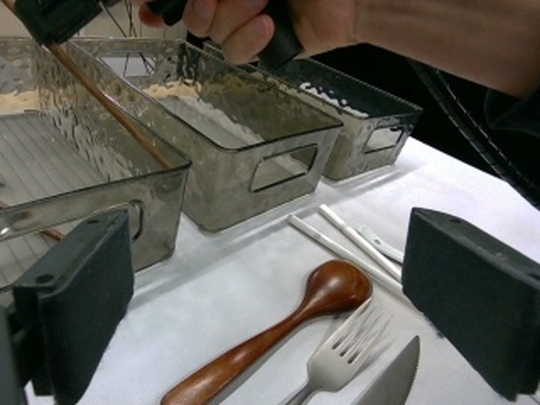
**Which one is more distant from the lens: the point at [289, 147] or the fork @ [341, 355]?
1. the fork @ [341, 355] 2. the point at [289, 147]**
2

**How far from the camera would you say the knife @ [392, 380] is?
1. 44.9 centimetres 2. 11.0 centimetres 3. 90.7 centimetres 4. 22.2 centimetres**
4

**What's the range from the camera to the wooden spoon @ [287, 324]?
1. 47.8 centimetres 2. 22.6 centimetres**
2

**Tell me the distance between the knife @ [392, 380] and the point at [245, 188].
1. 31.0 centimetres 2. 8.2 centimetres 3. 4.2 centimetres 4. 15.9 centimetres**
4

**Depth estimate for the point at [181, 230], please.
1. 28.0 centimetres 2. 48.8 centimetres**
1

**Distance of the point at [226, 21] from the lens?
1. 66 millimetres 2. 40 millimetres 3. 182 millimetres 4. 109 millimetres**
3

